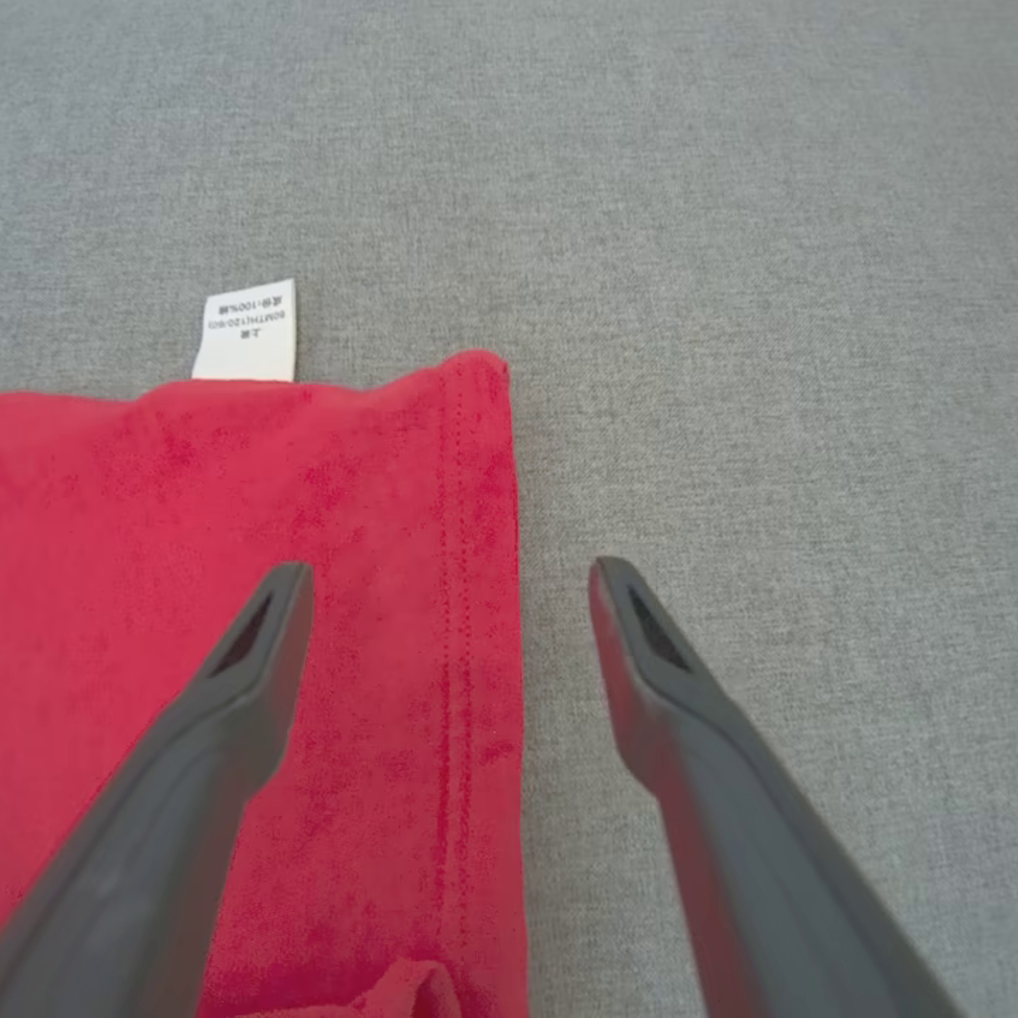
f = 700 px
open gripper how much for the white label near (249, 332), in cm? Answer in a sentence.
I'd put it at 2.6 cm.
